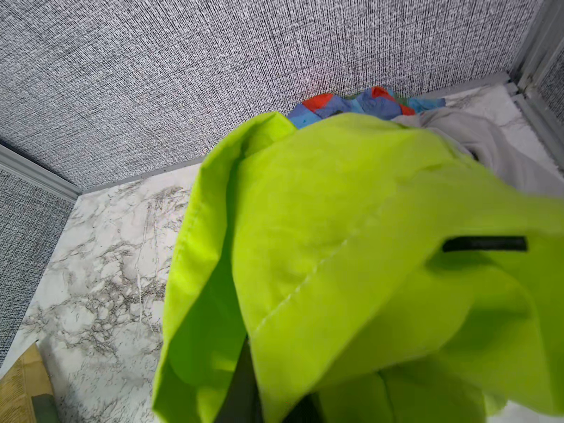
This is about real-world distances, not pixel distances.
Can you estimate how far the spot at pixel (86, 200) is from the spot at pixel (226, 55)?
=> 63 cm.
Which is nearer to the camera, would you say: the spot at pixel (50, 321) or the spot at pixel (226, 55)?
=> The spot at pixel (226, 55).
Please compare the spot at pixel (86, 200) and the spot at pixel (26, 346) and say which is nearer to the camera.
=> The spot at pixel (26, 346).
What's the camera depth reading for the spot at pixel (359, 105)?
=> 43 cm.
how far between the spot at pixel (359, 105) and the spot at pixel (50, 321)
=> 82 cm.
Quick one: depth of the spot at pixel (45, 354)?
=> 51 cm.
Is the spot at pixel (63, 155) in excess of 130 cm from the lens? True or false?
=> False.
